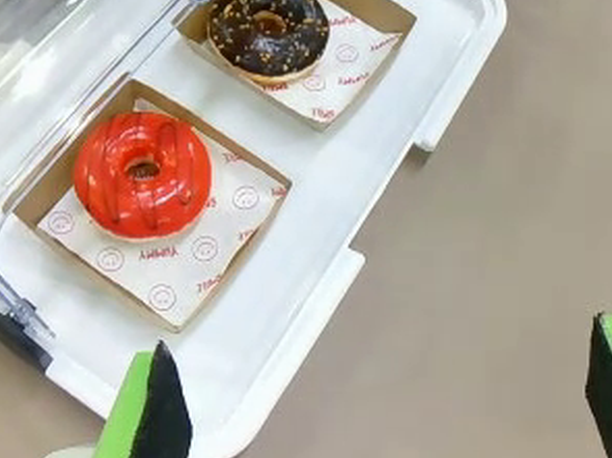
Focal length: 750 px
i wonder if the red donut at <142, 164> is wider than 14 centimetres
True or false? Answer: False
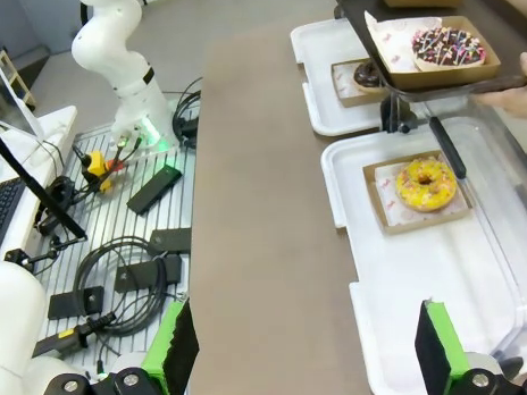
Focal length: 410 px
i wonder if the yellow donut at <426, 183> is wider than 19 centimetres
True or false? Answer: False
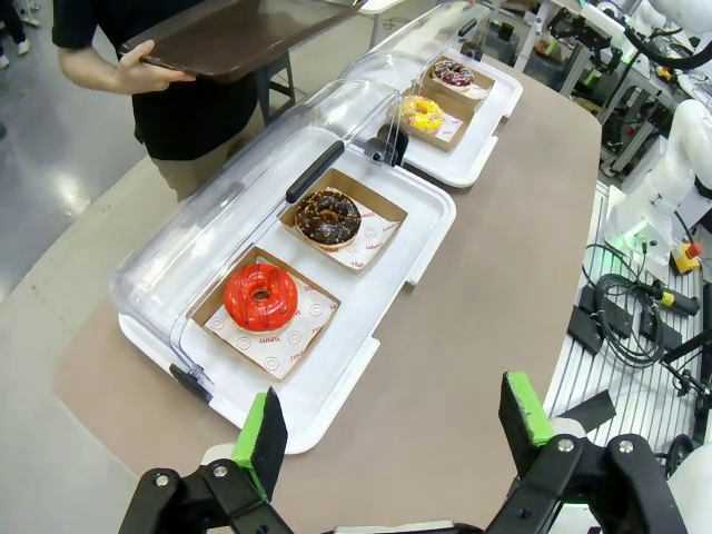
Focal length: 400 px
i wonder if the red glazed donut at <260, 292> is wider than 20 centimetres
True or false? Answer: False
